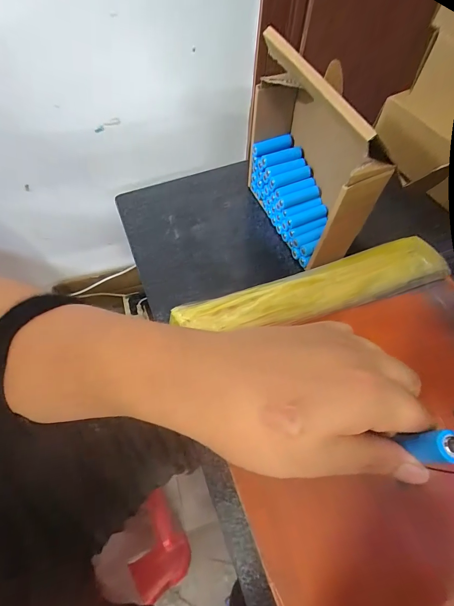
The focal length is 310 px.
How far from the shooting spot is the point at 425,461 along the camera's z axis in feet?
0.506

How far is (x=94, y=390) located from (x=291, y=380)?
0.101 m

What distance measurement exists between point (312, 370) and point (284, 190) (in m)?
0.283

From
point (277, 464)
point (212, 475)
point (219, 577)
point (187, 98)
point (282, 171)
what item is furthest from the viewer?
point (219, 577)

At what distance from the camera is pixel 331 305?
228mm

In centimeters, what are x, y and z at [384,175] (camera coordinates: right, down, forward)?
(13.6, -11.0, 26.9)

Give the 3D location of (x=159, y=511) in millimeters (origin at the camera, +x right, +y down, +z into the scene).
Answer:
(-155, 483, 722)

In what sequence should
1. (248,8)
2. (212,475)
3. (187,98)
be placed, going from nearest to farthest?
(212,475)
(248,8)
(187,98)

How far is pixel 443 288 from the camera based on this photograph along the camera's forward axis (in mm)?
237

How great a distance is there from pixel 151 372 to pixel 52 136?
1.852ft

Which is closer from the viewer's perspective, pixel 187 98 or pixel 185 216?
pixel 185 216

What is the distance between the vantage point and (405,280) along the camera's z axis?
23.3cm

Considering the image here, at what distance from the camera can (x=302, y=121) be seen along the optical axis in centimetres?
36.3

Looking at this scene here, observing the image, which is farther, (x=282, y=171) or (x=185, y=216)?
(x=185, y=216)

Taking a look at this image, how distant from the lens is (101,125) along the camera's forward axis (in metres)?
0.565

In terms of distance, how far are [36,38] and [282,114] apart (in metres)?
0.277

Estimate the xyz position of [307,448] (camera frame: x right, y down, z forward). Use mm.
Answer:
(36, 66, 142)

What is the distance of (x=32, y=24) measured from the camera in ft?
1.025

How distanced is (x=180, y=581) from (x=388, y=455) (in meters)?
0.884

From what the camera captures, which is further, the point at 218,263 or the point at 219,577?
the point at 219,577

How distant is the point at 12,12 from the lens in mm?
306

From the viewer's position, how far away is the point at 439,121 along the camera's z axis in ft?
1.466

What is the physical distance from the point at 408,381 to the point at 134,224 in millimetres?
352
